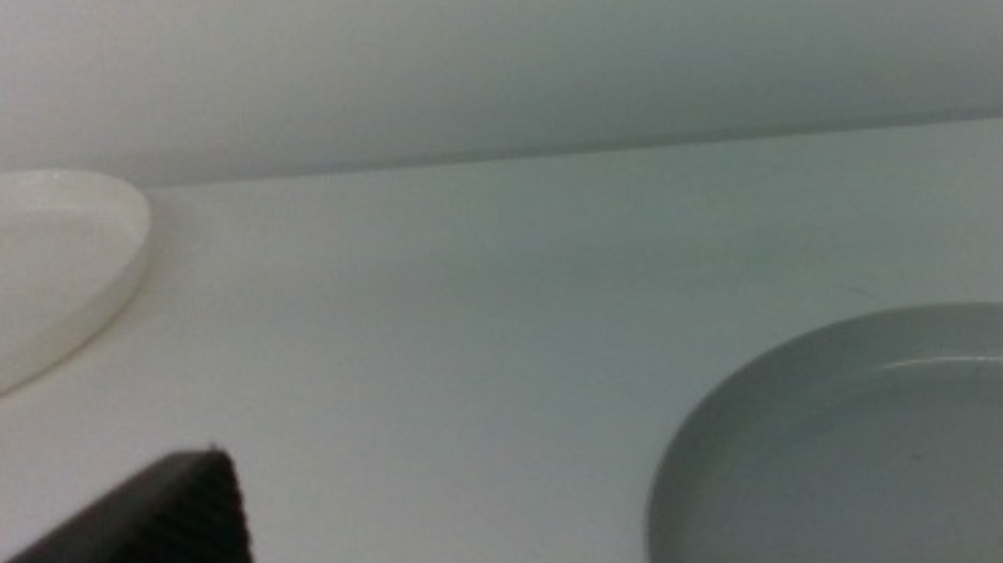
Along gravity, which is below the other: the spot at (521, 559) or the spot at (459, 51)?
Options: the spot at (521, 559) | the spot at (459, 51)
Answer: the spot at (521, 559)
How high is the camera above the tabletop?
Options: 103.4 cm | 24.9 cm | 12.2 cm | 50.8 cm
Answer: 24.9 cm
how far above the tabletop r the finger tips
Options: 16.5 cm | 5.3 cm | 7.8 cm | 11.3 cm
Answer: 16.5 cm
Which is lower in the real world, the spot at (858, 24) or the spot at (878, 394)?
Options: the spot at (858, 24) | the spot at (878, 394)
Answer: the spot at (878, 394)
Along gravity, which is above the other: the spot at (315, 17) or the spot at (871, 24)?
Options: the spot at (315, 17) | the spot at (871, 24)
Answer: the spot at (315, 17)
